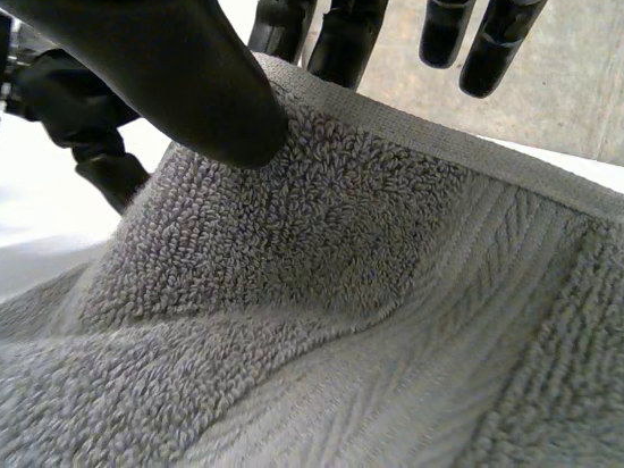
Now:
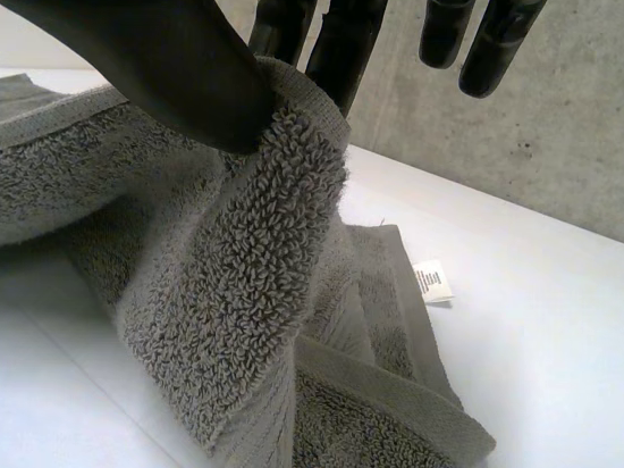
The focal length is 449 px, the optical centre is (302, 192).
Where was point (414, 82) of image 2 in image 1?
out of view
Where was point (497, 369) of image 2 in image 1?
out of view
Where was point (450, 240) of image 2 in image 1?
out of view
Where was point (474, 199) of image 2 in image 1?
out of view
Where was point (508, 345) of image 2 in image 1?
out of view
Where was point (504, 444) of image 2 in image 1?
out of view
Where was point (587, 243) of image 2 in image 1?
out of view
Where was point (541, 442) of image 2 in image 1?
out of view
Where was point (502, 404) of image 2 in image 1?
out of view
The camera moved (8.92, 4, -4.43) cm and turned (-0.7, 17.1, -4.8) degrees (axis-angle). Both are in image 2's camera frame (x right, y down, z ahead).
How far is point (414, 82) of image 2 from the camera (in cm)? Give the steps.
In image 1: out of view, so can't triangulate
Depth by eye ≈ 64.3 cm
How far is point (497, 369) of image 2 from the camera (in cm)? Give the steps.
In image 1: out of view, so can't triangulate
Depth by eye ≈ 26.4 cm
